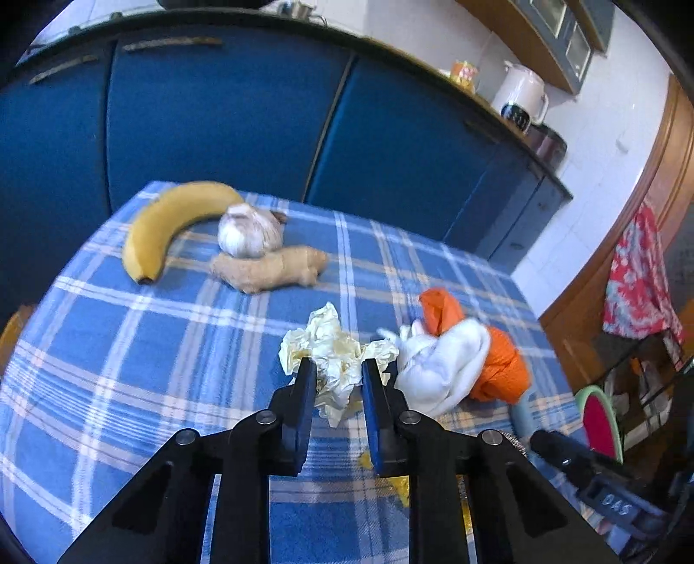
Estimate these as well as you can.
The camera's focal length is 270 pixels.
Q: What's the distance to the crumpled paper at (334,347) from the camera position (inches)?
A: 4.8 in
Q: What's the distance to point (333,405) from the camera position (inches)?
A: 4.3 in
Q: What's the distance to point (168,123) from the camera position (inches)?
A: 10.9 in
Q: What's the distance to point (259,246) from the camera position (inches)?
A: 7.6 in
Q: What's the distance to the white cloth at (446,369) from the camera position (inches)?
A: 4.9 in
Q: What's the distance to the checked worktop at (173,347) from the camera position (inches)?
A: 5.4 in
